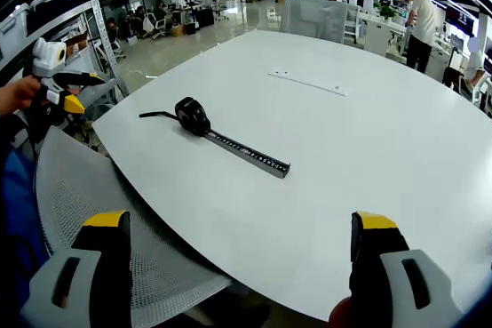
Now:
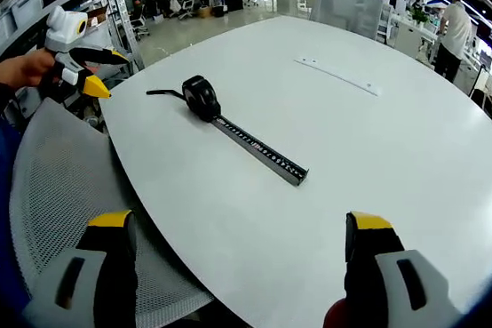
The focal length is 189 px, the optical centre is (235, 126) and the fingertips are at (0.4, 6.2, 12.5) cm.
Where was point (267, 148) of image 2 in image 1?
[254, 152]
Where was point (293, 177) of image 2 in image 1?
[278, 171]
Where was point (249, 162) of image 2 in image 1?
[240, 165]
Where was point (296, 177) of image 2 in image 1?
[280, 171]
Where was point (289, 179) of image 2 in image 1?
[275, 173]
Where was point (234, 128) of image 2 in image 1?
[224, 139]
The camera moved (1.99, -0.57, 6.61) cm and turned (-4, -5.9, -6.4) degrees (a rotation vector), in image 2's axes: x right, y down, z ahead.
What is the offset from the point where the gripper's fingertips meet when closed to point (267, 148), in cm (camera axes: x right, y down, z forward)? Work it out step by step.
Same point in image 1: (254, 152)
Lens distortion: small
With the camera's turn undone = (254, 152) rotated by (4, 5.9, 6.4) degrees = (271, 142)
Disparity in y = 142 - 148 = -6 px, too small to triangulate
Depth ≈ 32.0 cm
Right of the camera = (x - centre x) · depth / focal length = (267 - 235) · 32.0 / 189 = 5.4 cm
Down from the camera = (y - centre y) · depth / focal length = (148 - 126) · 32.0 / 189 = 3.7 cm
From the fingertips = (right, down, depth) - fingertips = (5.4, 3.7, 32.0) - (0.4, 6.2, 12.5) = (5.0, -2.5, 19.5) cm
Between the fingers? no
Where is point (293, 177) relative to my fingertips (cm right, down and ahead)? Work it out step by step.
Same point in image 1: (278, 171)
Lens distortion: small
With the camera's turn undone = (278, 171) rotated by (4, 5.9, 6.4) degrees = (293, 164)
Disparity in y = 164 - 177 = -13 px
Pixels from centre = 164 - 126 = 38 px
Depth = (focal length · move down - pixels from centre · move ahead) / disparity = (189 · (-0.57) - 38 · 6.61) / (-13) = (-107.73 - 251.18) / (-13) = -358.91 / (-13) = 27.6 cm
Right of the camera ≈ 9.0 cm
Down from the camera ≈ 7.9 cm
From the fingertips = (right, down, depth) - fingertips = (9.0, 7.9, 27.6) - (0.4, 6.2, 12.5) = (8.6, 1.7, 15.1) cm
Between the fingers? no
